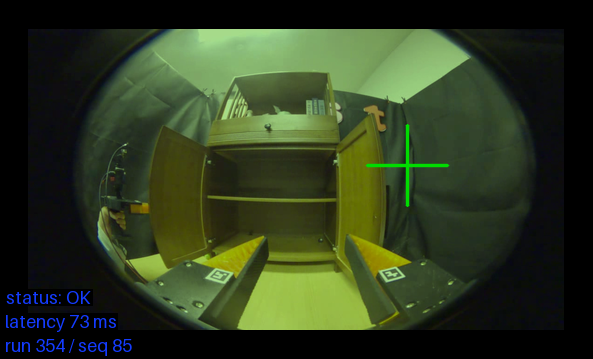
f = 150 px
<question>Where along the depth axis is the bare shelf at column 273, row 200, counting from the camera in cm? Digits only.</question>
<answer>55.5</answer>
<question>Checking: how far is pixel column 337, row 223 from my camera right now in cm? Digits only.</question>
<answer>50.5</answer>
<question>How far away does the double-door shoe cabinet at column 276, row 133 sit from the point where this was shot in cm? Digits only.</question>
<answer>54.6</answer>
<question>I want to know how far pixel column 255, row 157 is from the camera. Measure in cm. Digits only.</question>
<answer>72.4</answer>
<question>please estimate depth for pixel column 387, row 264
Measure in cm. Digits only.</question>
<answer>7.9</answer>
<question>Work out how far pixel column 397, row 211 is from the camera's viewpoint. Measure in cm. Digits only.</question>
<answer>88.5</answer>
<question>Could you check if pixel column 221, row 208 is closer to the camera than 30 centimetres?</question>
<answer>No</answer>
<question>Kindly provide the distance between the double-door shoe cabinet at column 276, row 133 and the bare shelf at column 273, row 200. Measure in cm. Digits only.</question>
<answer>28.8</answer>
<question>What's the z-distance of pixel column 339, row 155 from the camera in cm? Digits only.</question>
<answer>51.7</answer>
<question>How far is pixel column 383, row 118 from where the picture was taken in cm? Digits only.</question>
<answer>98.9</answer>
